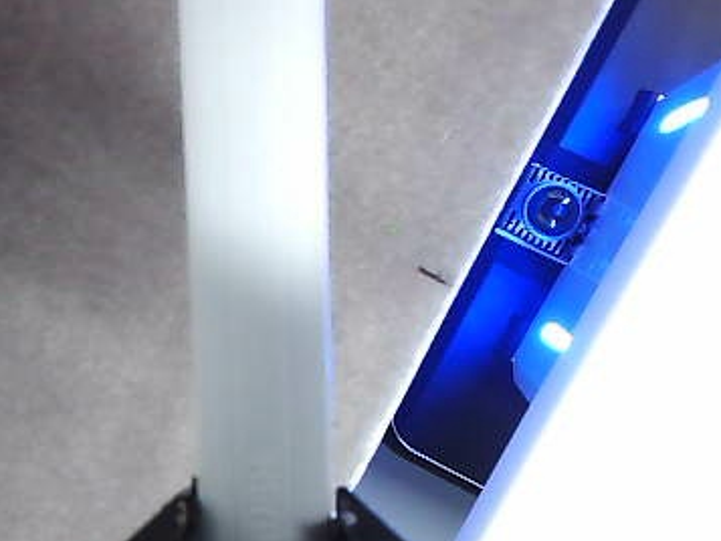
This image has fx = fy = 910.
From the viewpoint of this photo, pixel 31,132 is 9.7 in away.
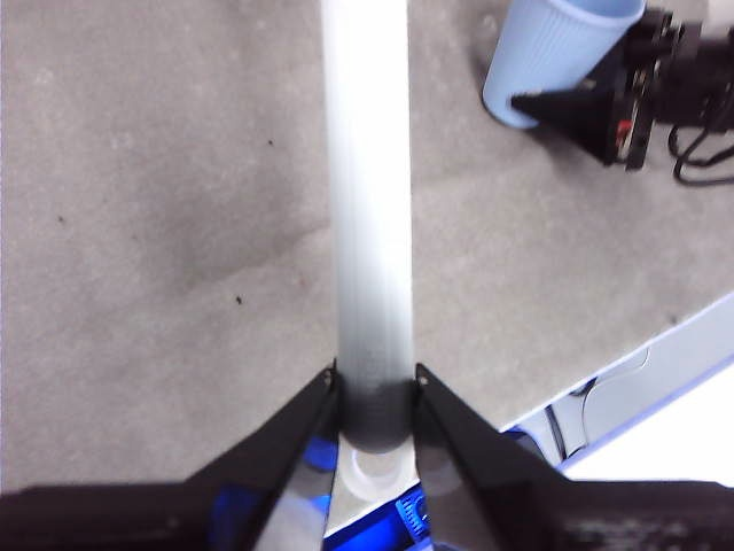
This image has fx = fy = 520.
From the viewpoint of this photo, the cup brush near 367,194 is 4.3 in away.
